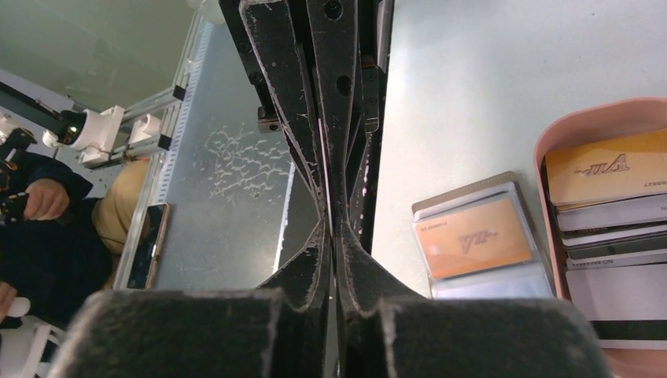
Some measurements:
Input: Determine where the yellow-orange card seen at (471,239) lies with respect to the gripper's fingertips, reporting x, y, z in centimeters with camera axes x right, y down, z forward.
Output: 12.2, 2.8, 15.2
